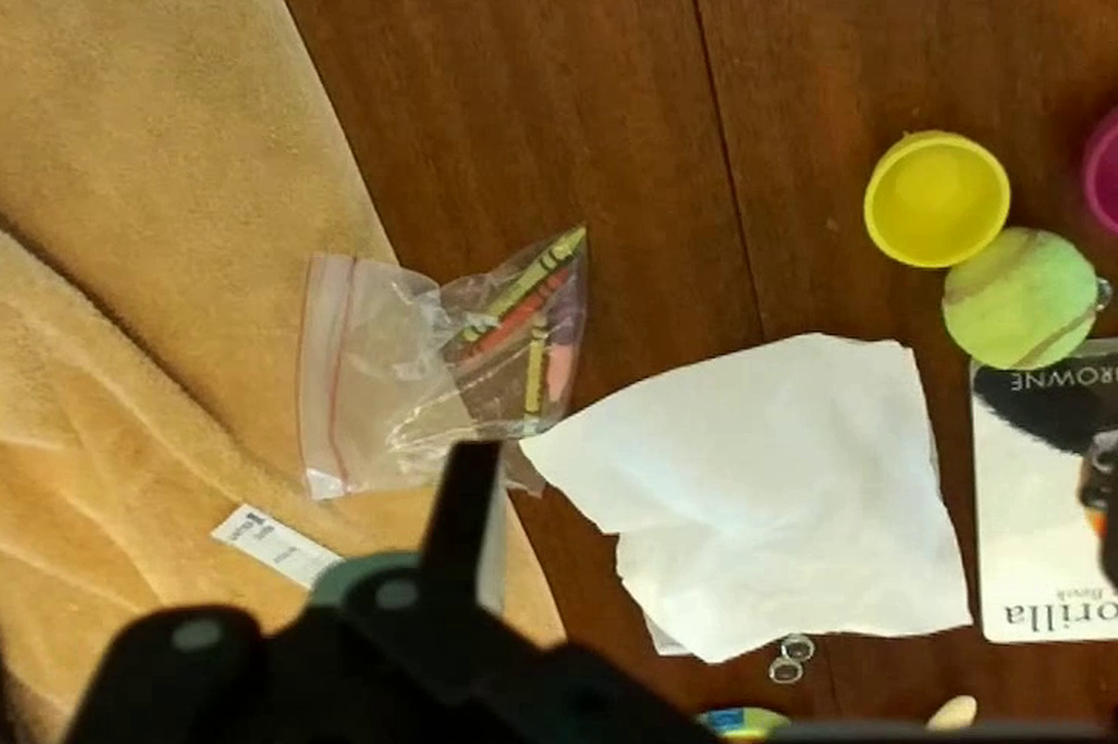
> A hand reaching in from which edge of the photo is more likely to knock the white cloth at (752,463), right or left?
right
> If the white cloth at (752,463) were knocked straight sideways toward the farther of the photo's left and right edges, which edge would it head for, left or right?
left
